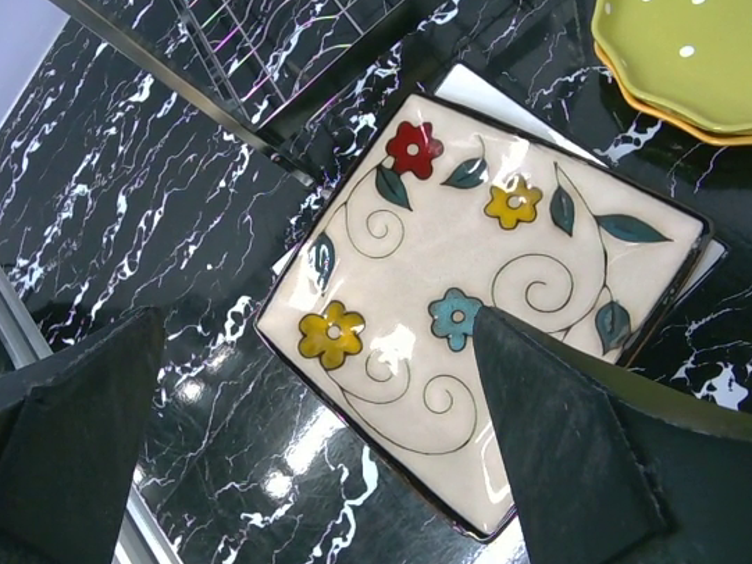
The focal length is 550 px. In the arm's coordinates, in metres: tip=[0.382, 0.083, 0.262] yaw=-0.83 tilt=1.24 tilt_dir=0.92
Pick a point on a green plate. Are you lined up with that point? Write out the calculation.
Green plate: pixel (677, 17)
Where the gripper would land if it went straight down: (498, 385)
Offset right in the picture ≈ 0.139 m
Offset up in the picture ≈ 0.214 m
Picture right, in the arm's axes = (cos(yaw), sin(yaw)) = (cos(-0.83), sin(-0.83)) = (0.675, -0.738)
Picture up, in the arm's axes = (-sin(yaw), cos(yaw)) = (0.738, 0.675)
Move = offset right × picture right + offset up × picture up = 0.139 × (0.675, -0.738) + 0.214 × (0.738, 0.675) = (0.252, 0.042) m
Target = tip + move = (0.382, 0.083) + (0.252, 0.042) = (0.634, 0.125) m
Distance to move = √(0.252² + 0.042²) = 0.255 m
Lined up (within 0.02 m)? 0.255 ≥ 0.02, so no
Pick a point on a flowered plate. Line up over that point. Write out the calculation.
Flowered plate: pixel (462, 216)
Where the gripper would land if it went straight down: (498, 385)
Offset right in the picture ≈ -0.003 m
Offset up in the picture ≈ 0.104 m
Picture right, in the arm's axes = (cos(yaw), sin(yaw)) = (cos(-0.83), sin(-0.83)) = (0.675, -0.738)
Picture up, in the arm's axes = (-sin(yaw), cos(yaw)) = (0.738, 0.675)
Move = offset right × picture right + offset up × picture up = -0.003 × (0.675, -0.738) + 0.104 × (0.738, 0.675) = (0.075, 0.072) m
Target = tip + move = (0.382, 0.083) + (0.075, 0.072) = (0.457, 0.155) m
Distance to move = √(0.075² + 0.072²) = 0.104 m
Lined up before the move (within 0.02 m)? 0.104 ≥ 0.02, so no
